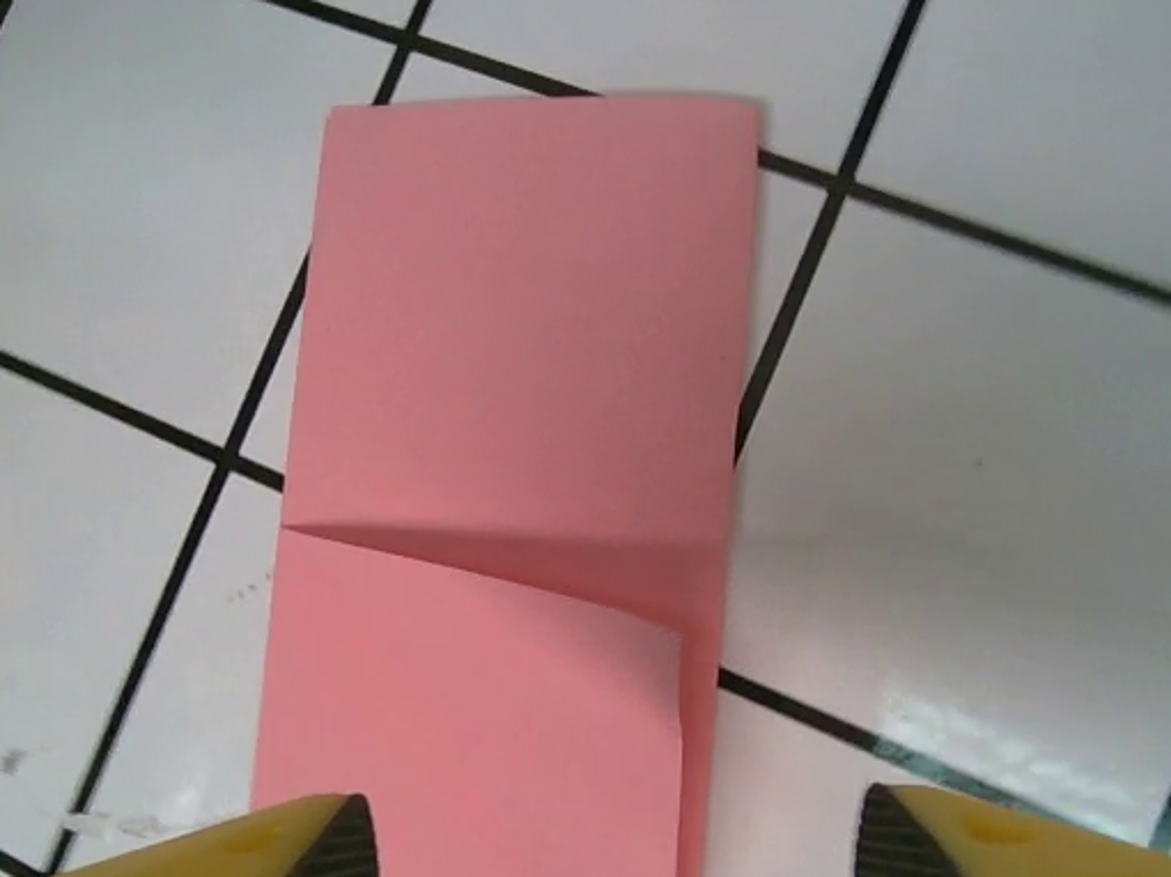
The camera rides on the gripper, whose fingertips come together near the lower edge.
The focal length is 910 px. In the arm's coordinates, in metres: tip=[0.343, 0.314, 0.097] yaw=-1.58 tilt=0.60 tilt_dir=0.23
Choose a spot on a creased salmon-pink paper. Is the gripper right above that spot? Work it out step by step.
Creased salmon-pink paper: at (497, 614)
Going straight down, the gripper lands at: (683, 730)
Offset right in the picture: about -0.037 m
Offset up in the picture: about 0.023 m
Picture right, in the arm's axes = (cos(yaw), sin(yaw)) = (cos(-1.58), sin(-1.58)) = (-0.009, -1.000)
Picture up, in the arm's axes = (-sin(yaw), cos(yaw)) = (1.000, -0.009)
Move = offset right * picture right + offset up * picture up = -0.037 * (-0.009, -1.000) + 0.023 * (1.000, -0.009) = (0.023, 0.037) m
Goal = tip + move = (0.343, 0.314) + (0.023, 0.037) = (0.366, 0.351) m
Length of the move = sqrt(0.023^2 + 0.037^2) = 0.044 m
Lined up (within 0.02 m)? 0.044 >= 0.02, so no
